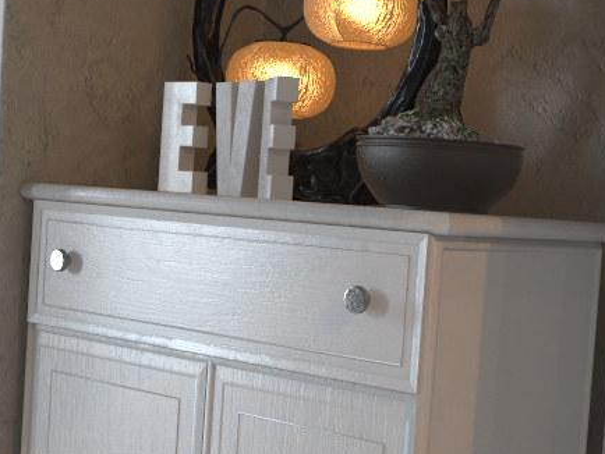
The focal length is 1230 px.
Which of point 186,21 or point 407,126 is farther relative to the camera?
point 186,21

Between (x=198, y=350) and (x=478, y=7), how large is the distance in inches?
24.4

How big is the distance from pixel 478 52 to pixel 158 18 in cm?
45

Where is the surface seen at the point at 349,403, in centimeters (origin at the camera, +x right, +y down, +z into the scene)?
(5, 18, 125)

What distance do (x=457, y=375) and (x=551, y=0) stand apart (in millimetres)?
588

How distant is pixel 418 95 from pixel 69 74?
19.9 inches

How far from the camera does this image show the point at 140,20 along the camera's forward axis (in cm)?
173

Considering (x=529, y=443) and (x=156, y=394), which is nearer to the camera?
(x=529, y=443)

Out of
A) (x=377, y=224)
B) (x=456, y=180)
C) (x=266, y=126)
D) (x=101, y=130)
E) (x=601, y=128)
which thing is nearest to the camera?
(x=377, y=224)

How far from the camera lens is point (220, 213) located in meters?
1.36

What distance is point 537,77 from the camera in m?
1.59

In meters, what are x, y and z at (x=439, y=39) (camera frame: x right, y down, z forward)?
(0.16, -0.21, 1.41)

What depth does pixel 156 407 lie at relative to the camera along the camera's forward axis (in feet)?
4.72

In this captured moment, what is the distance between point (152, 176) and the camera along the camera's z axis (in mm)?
1766

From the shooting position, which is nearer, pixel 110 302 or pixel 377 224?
pixel 377 224

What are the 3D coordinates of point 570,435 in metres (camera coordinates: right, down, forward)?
(0.31, 0.24, 1.41)

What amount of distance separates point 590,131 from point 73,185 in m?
0.65

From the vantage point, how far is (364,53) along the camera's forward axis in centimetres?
178

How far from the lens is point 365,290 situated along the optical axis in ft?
4.00

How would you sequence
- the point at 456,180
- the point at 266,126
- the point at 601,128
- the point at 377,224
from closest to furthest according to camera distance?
the point at 377,224 < the point at 456,180 < the point at 266,126 < the point at 601,128

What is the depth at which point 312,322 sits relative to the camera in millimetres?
1275

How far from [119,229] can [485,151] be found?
45cm

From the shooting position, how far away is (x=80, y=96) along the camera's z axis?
1.66m
